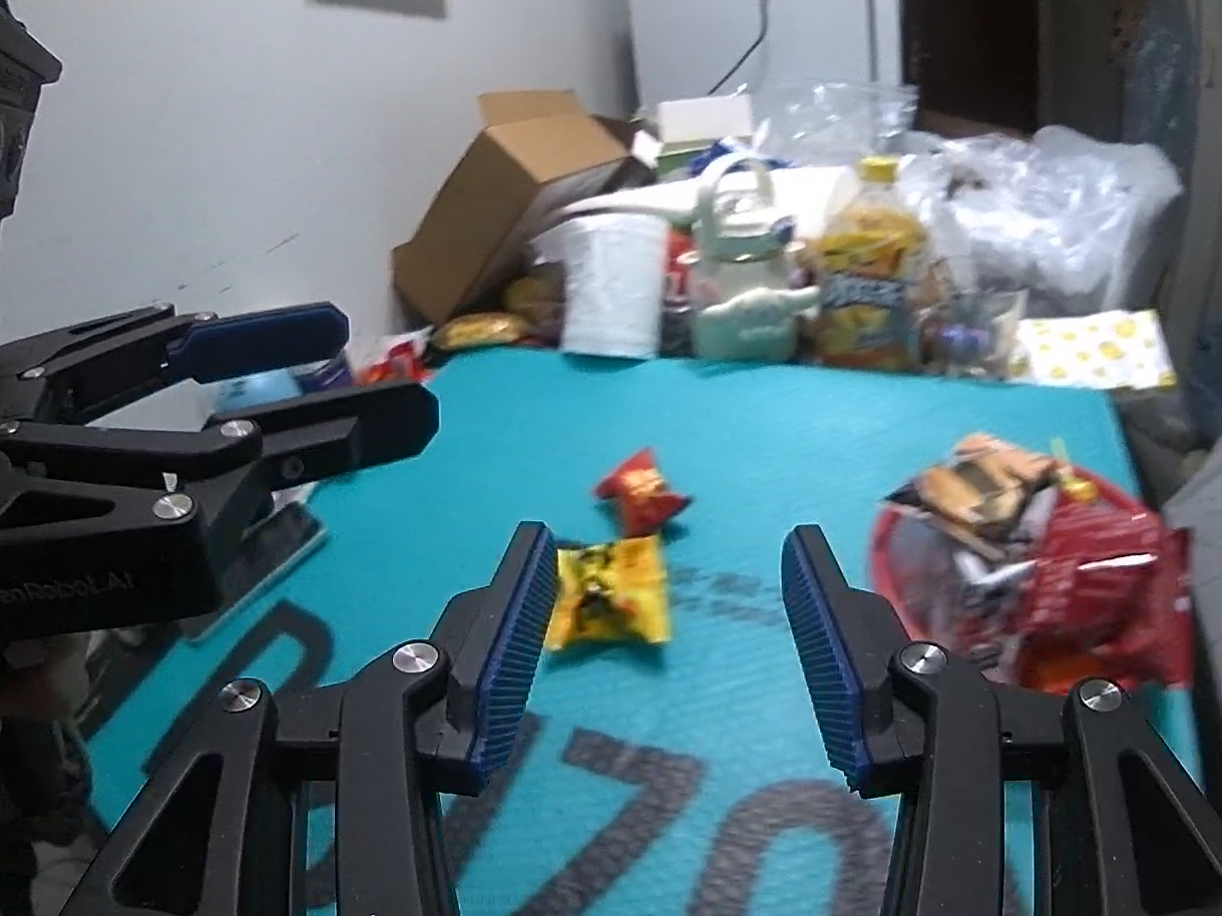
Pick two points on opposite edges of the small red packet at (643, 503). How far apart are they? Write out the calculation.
Actual size: about 5.0 cm
Edge pixels: (615, 469), (663, 526)
Apparent size = sqrt((663 - 615)^2 + (526 - 469)^2) = 75 px
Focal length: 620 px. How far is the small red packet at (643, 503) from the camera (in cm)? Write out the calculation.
Depth = focal length * actual size / apparent size = 620 * 5.0 / 75 = 41.3 cm
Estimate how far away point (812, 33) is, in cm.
97.4
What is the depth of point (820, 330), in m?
0.540
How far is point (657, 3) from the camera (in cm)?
102.3
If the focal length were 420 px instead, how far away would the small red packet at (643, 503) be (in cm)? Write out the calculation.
Depth = focal length * actual size / apparent size = 420 * 5.0 / 75 = 28.0 cm
